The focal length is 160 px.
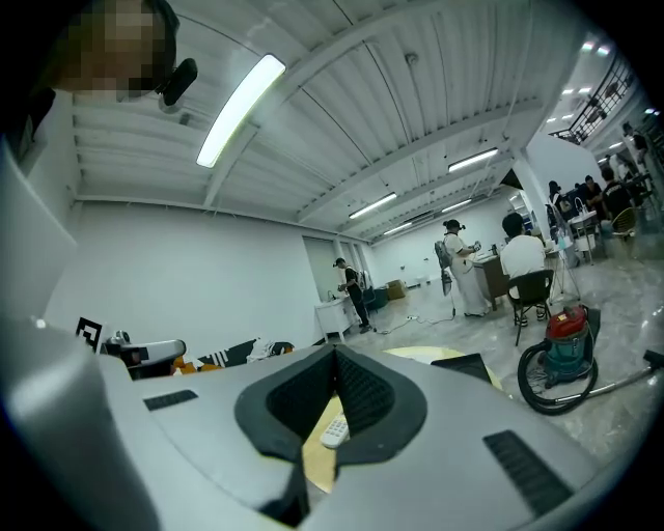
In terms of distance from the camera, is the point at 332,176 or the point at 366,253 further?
the point at 366,253

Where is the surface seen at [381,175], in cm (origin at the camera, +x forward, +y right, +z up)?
(277.2, 91.9, 181.1)

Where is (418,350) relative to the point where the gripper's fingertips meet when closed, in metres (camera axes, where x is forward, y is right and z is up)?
(0.458, 0.357, -0.292)

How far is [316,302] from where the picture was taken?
11.020ft

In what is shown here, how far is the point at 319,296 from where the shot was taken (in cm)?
357.5

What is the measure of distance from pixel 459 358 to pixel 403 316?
3197 millimetres

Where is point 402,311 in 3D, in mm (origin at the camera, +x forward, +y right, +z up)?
(3586, 1644, -1083)

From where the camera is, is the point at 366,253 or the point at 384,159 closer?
the point at 384,159

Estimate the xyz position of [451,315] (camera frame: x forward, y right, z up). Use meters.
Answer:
(2.237, 1.985, -0.821)

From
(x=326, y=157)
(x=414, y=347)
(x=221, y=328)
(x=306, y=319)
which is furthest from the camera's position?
(x=306, y=319)

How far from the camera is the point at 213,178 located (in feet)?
5.08

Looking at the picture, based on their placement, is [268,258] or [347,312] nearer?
[268,258]

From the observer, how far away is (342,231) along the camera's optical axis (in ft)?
15.30

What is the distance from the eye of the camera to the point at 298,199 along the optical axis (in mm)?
2865

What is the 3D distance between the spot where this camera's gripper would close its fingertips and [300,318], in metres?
2.99

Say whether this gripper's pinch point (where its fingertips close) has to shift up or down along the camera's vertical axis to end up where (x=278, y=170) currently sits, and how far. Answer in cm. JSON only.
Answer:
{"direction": "up", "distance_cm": 147.0}

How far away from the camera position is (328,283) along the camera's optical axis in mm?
4020

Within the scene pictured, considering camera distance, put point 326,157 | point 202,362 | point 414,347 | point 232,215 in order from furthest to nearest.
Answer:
1. point 232,215
2. point 326,157
3. point 202,362
4. point 414,347

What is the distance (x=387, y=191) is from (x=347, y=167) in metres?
1.53

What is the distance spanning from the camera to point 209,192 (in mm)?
1634

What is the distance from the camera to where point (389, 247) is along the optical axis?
518.6 cm

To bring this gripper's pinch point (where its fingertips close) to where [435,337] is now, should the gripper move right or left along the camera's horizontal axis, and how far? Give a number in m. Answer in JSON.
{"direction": "right", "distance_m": 1.380}

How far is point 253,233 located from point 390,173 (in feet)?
9.43

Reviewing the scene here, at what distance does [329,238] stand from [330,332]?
2.67 metres

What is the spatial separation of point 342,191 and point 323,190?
393 millimetres

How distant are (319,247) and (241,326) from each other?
2783 mm

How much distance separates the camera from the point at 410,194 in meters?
3.66
